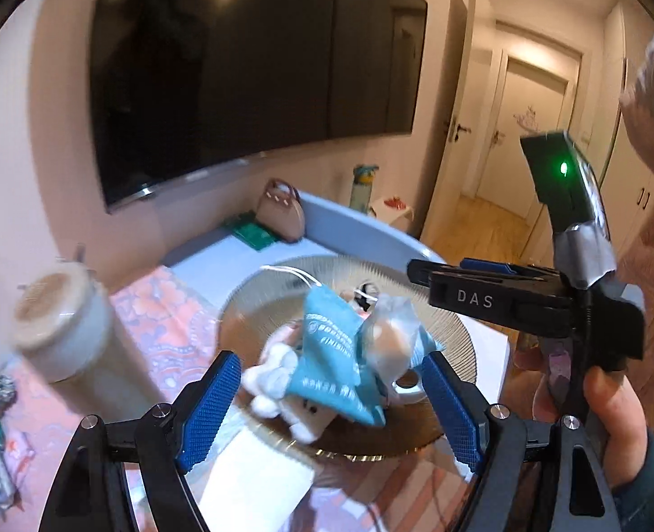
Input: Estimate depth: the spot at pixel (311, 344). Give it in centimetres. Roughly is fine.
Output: 21 centimetres
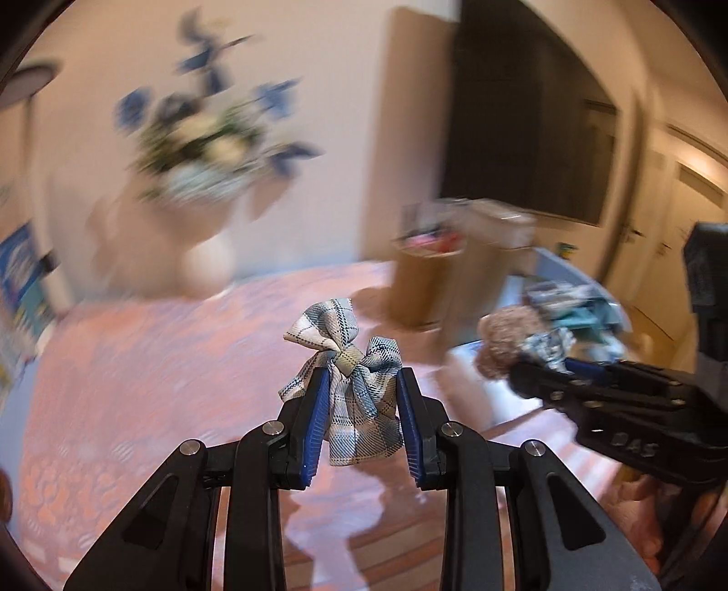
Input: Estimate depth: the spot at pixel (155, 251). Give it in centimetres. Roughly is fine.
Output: 39 centimetres
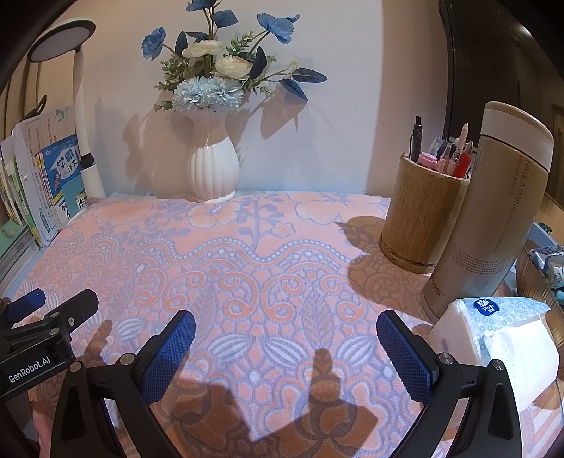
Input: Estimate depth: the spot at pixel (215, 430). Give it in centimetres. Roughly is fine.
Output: 10 centimetres
